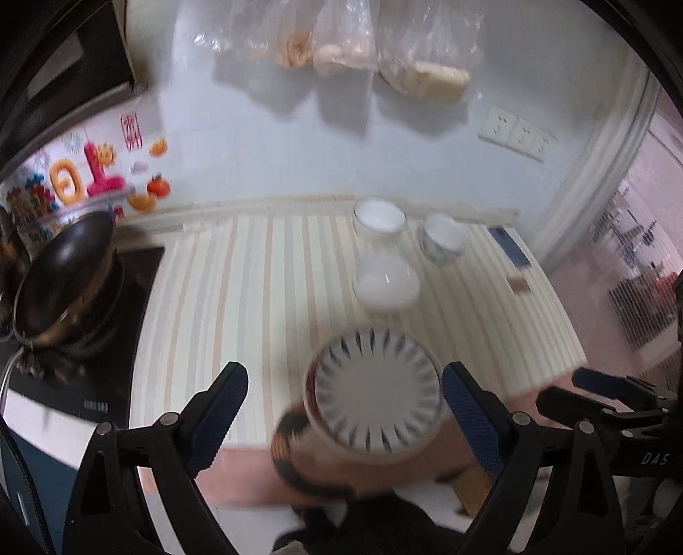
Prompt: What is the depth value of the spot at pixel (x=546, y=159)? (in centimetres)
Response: ~51cm

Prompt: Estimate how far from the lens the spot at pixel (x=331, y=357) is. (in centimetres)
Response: ~36cm

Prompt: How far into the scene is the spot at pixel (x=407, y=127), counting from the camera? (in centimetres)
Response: ~45cm

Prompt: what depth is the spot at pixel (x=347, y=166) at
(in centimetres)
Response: ~51cm

